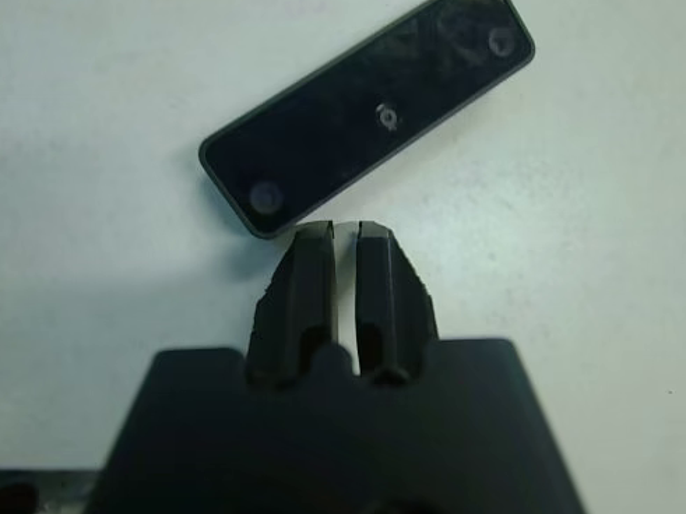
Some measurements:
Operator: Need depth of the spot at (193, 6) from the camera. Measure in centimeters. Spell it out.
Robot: Eleven centimetres.
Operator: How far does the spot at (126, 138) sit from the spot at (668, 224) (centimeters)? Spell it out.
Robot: Seventeen centimetres.
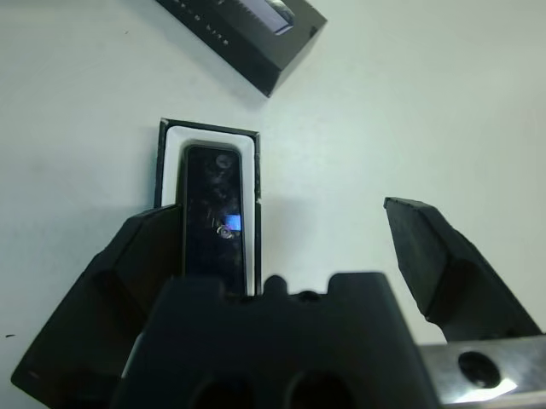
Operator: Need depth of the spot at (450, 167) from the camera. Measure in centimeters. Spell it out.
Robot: Twenty-one centimetres.
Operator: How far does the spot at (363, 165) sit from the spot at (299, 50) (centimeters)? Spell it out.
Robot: Nine centimetres.
